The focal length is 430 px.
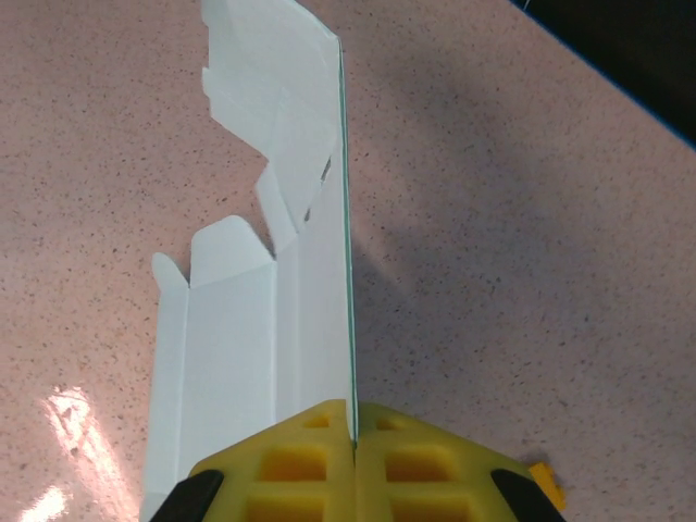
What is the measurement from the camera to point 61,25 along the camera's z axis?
474mm

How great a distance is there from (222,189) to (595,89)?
0.400m

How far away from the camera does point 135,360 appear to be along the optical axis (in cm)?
33.8

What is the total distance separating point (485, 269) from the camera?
371mm

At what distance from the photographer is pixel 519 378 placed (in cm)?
33.7

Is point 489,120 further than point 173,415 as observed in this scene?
Yes

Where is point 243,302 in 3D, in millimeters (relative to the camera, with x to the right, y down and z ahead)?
(-85, 30, 341)

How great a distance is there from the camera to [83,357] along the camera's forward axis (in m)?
0.338

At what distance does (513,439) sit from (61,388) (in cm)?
35.1

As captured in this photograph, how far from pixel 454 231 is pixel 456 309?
0.240ft

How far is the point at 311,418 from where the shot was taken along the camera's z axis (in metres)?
0.081

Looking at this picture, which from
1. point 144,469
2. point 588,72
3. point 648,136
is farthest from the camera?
point 588,72

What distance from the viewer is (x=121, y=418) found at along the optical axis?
322mm

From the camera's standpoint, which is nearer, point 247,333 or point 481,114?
point 247,333

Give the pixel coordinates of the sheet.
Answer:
[272,315]

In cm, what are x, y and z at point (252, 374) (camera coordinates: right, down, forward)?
(-7.1, 8.0, 31.1)

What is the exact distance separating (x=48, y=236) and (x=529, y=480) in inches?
17.20

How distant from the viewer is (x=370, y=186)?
0.400 metres
